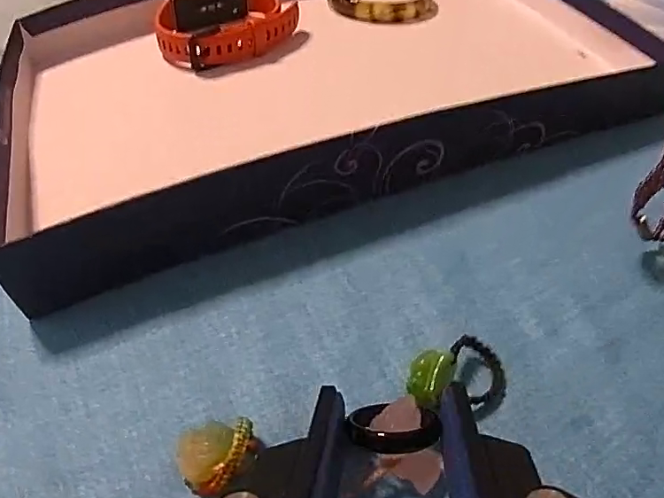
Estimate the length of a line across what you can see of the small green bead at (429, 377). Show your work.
True size ≈ 1.5 cm
Opposite edges: (422, 407), (436, 350)
Apparent size = √((436 − 422)² + (407 − 350)²) = 59 px
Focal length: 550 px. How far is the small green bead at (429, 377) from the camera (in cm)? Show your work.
Depth = focal length × true size ÷ apparent size = 550 × 1.5 ÷ 59 = 14.0 cm
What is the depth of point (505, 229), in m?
0.18
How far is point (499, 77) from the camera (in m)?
0.25
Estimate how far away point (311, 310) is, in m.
0.16
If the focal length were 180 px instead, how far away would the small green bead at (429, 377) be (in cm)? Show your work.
Depth = focal length × true size ÷ apparent size = 180 × 1.5 ÷ 59 = 4.6 cm
